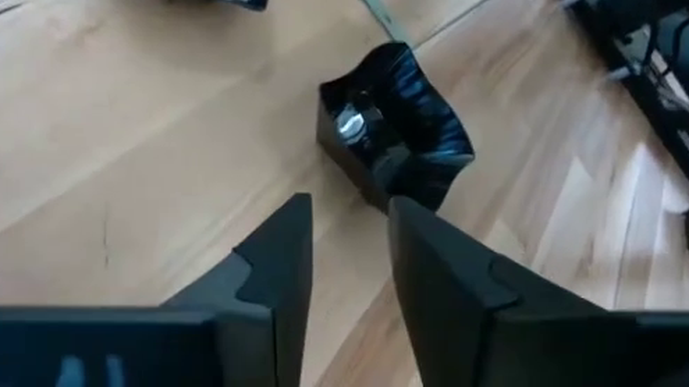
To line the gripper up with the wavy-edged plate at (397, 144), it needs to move 3.9 cm to the right.
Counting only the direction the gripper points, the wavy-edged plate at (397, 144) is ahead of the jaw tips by 16.6 cm.
